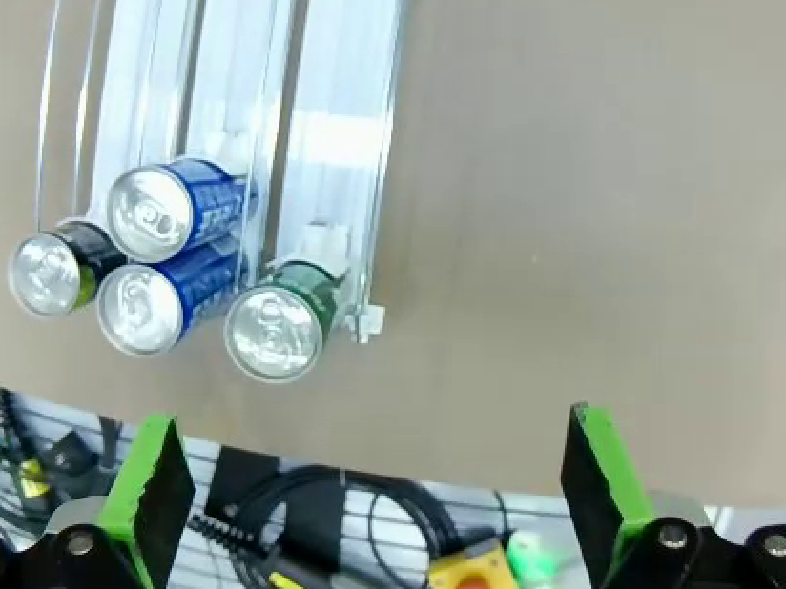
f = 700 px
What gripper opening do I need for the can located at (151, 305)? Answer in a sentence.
The real-world width of the can located at (151, 305) is close to 4.1 cm.
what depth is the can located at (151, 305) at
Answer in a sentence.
The z-distance from the camera to the can located at (151, 305) is 35.4 cm.
